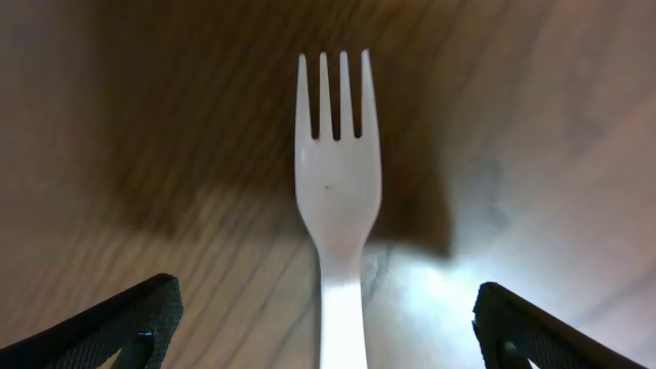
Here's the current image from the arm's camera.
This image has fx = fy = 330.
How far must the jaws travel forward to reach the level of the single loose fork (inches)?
0.8 in or so.
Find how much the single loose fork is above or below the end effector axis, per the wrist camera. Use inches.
Around 1.0 in up, I think.
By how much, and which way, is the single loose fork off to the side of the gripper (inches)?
Estimate: 0.2 in right.
